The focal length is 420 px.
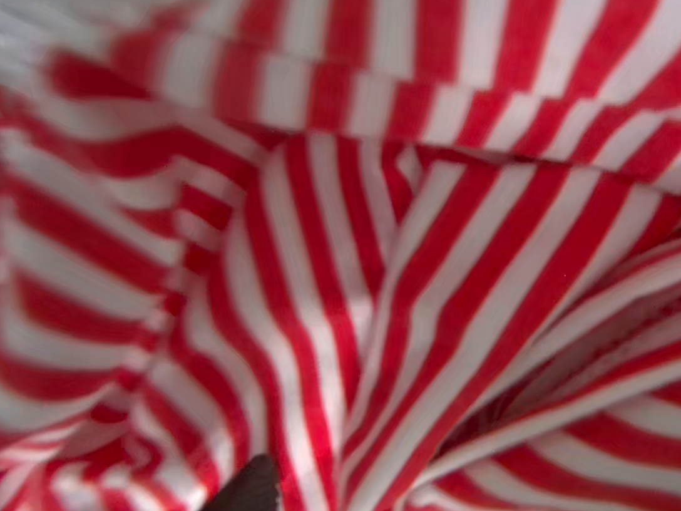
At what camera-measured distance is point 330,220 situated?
3.50 inches

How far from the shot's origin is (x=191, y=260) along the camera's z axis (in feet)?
0.347

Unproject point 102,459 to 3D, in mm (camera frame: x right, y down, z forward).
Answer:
(-55, 46, 123)

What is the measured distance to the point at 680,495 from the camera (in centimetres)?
5.8

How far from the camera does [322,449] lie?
0.102 m

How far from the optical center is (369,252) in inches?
3.47

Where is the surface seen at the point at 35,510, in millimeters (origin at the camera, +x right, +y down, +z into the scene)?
(-72, 59, 129)

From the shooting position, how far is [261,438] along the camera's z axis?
0.104 m

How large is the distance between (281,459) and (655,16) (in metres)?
0.108

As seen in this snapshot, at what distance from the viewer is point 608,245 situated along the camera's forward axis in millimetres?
66

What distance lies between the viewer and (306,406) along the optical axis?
0.327ft

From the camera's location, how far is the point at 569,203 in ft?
0.223

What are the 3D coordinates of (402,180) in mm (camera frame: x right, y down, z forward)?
(13, -14, 85)
